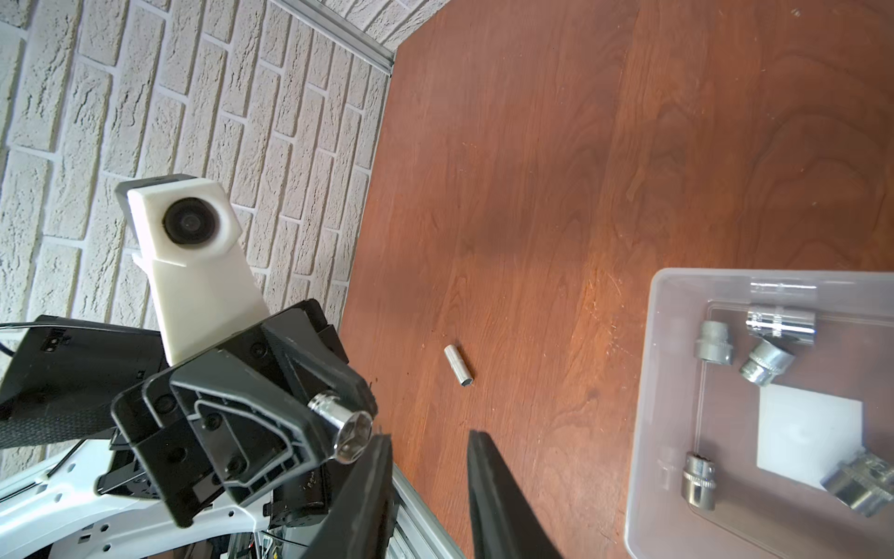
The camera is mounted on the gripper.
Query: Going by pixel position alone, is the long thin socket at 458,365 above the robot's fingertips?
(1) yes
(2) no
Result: 1
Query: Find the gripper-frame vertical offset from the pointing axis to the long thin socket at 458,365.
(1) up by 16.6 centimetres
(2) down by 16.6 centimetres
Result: 2
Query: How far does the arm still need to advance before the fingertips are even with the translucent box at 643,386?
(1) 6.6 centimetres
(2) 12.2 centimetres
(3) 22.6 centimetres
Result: 1
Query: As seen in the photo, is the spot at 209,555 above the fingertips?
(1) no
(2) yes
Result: 1
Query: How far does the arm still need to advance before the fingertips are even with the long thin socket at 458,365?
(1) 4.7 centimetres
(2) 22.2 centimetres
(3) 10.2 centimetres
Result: 2
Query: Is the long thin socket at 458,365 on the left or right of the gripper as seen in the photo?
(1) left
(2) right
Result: 2
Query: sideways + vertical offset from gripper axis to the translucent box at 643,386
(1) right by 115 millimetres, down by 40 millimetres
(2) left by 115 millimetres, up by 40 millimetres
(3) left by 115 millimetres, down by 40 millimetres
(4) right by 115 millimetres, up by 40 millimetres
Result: 1
